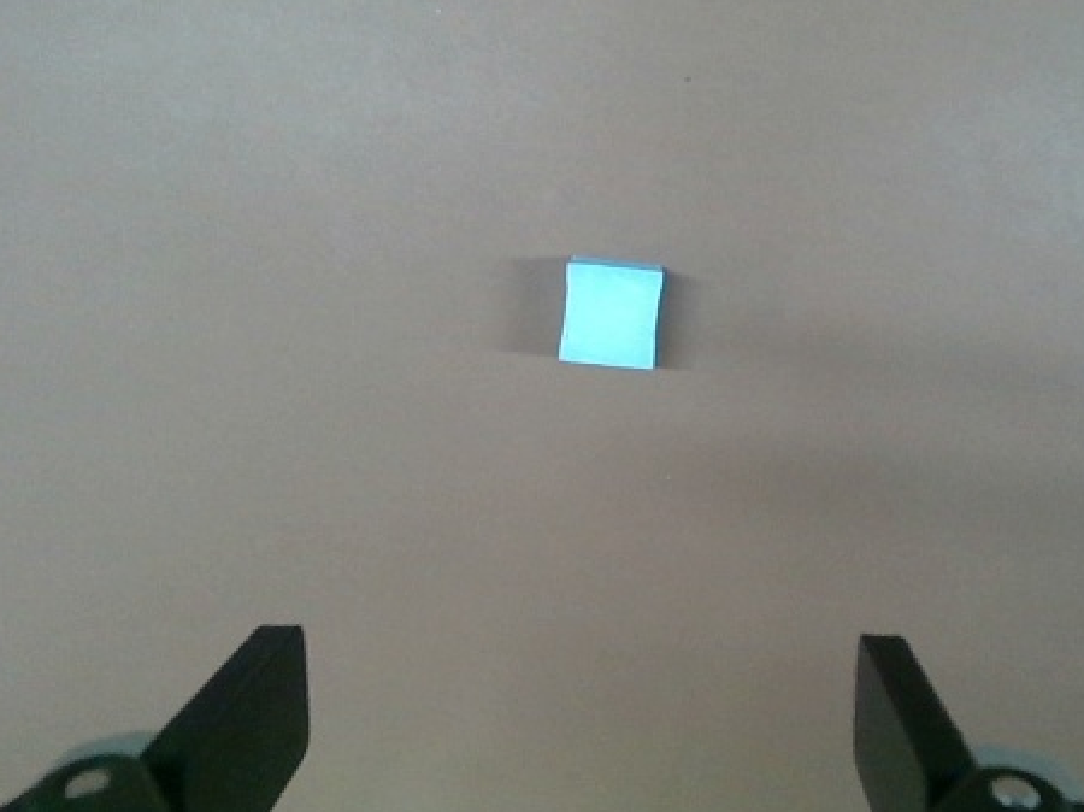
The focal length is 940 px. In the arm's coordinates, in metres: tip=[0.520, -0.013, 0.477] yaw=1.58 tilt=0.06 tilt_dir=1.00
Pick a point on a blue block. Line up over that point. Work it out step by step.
Blue block: pixel (615, 295)
Where the gripper would land: (594, 356)
Offset right in the image ~ 0.014 m
Offset up in the image ~ 0.038 m
Image right, in the arm's axes = (cos(yaw), sin(yaw)) = (cos(1.58), sin(1.58)) = (-0.009, 1.000)
Image up, in the arm's axes = (-sin(yaw), cos(yaw)) = (-1.000, -0.009)
Move = offset right * image right + offset up * image up = 0.014 * (-0.009, 1.000) + 0.038 * (-1.000, -0.009) = (-0.038, 0.014) m
Goal = tip + move = (0.520, -0.013) + (-0.038, 0.014) = (0.482, 0.001) m
Distance to move = sqrt((-0.038)**2 + 0.014**2) = 0.040 m
Lined up before moving (within 0.02 m)? 0.040 >= 0.02, so no
